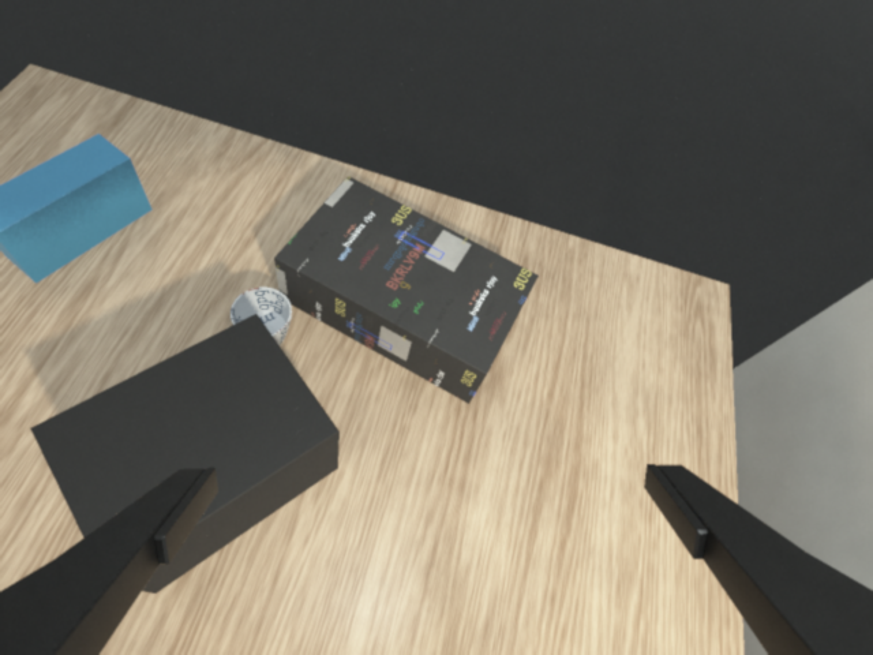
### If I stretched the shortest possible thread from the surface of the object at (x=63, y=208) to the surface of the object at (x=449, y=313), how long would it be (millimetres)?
~146 mm.

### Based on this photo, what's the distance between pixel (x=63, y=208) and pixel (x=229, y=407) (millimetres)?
~229 mm.

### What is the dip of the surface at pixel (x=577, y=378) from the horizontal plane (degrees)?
~0 deg.

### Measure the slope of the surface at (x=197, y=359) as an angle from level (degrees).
~0 deg.

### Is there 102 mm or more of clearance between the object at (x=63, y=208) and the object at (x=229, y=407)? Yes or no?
Yes.

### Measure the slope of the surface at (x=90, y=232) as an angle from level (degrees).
~90 deg.

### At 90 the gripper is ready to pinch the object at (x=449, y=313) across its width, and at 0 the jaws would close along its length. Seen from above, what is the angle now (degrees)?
~28 deg.

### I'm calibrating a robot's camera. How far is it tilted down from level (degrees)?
~59 deg.

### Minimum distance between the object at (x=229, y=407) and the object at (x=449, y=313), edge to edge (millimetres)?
~57 mm.

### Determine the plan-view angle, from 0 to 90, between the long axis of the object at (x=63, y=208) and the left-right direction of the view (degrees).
~53 deg.

